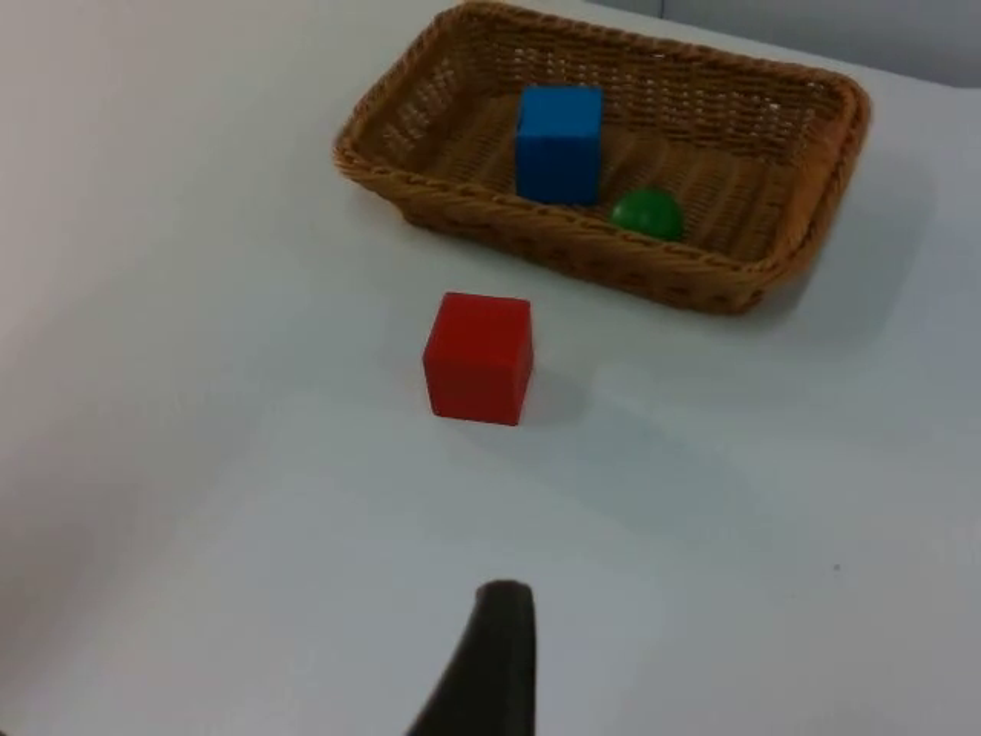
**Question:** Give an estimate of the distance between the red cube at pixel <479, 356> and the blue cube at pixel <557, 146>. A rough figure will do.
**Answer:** 16 cm.

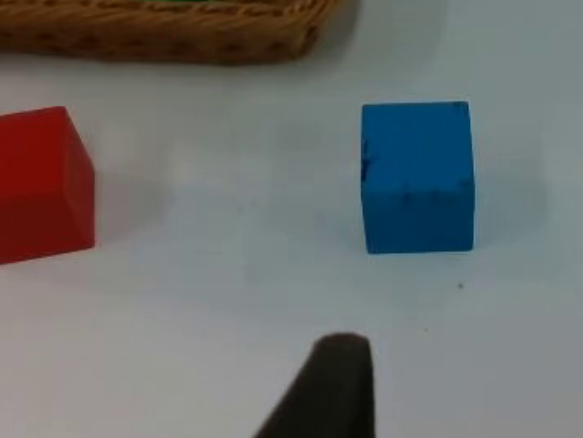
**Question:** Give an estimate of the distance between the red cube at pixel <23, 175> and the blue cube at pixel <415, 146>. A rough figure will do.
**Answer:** 17 cm.

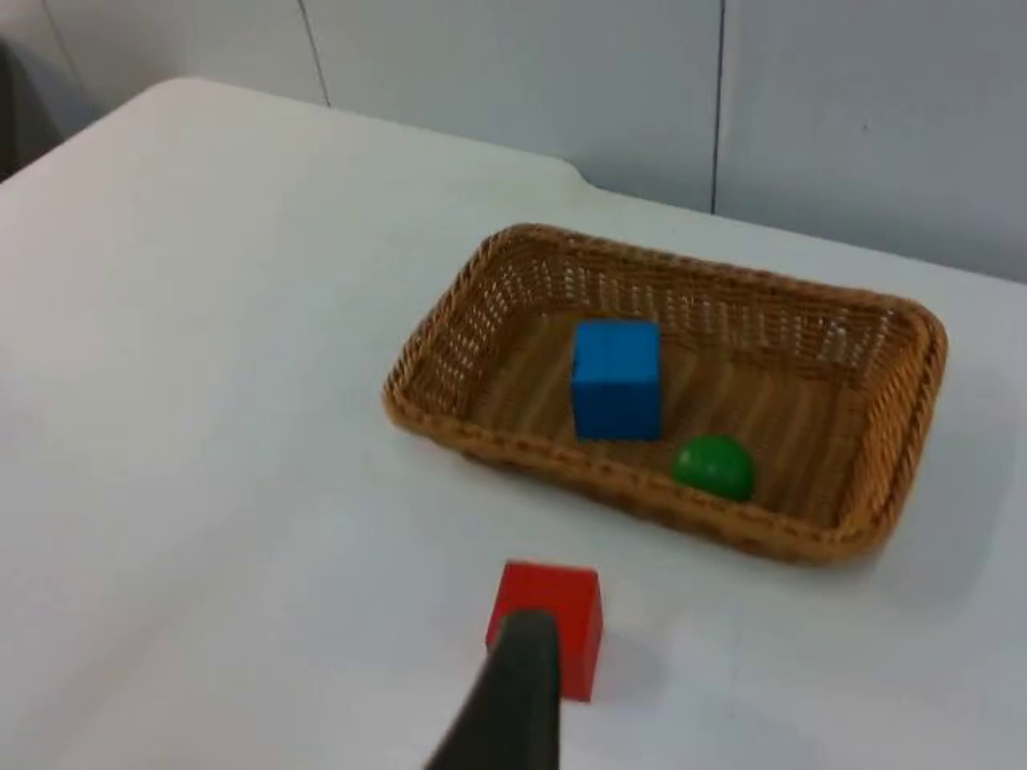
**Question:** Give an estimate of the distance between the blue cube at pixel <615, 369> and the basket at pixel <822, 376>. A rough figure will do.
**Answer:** 14 cm.

